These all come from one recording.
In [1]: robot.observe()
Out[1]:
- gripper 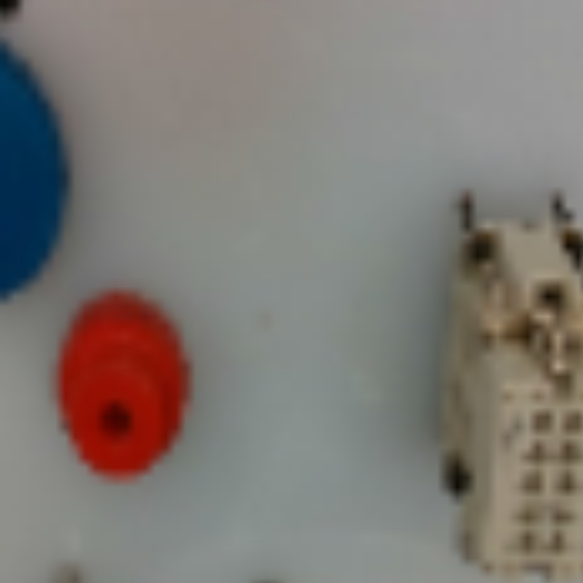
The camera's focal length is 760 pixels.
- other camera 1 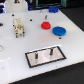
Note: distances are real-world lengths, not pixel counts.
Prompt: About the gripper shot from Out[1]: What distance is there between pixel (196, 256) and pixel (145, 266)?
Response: Approximately 17mm.

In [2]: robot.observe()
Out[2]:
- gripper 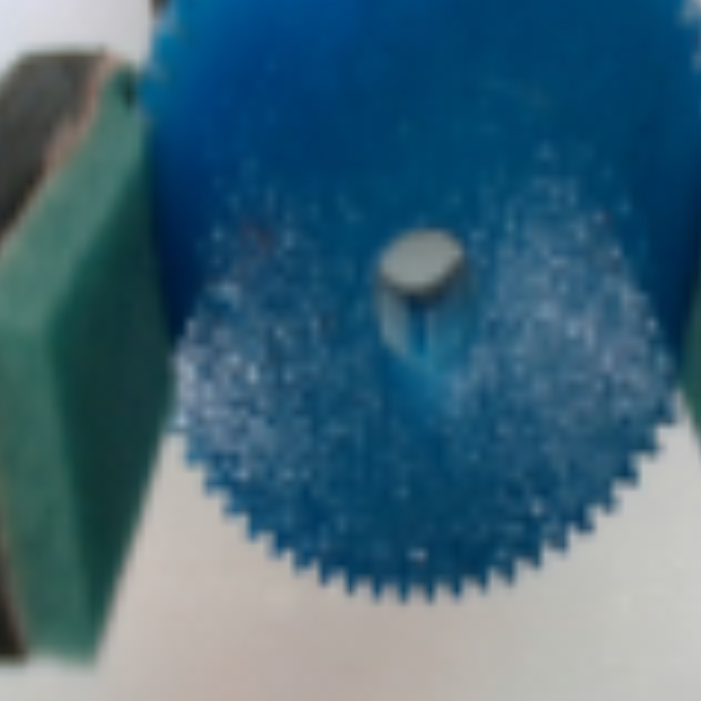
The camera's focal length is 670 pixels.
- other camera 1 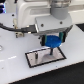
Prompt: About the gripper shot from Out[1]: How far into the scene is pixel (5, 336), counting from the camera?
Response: About 246mm.

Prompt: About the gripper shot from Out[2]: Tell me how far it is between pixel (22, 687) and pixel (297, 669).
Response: Close to 126mm.

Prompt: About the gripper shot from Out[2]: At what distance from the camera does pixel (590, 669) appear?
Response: 268mm from the camera.

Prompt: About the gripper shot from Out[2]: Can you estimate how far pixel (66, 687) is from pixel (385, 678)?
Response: ~141mm

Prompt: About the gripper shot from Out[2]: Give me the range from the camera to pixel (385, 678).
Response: The camera is 263mm from pixel (385, 678).

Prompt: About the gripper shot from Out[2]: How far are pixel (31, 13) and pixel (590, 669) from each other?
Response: roughly 355mm

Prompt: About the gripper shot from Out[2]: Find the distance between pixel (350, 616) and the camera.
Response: Looks like 259mm.

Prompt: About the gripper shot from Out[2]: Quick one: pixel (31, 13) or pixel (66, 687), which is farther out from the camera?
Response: I think pixel (66, 687).

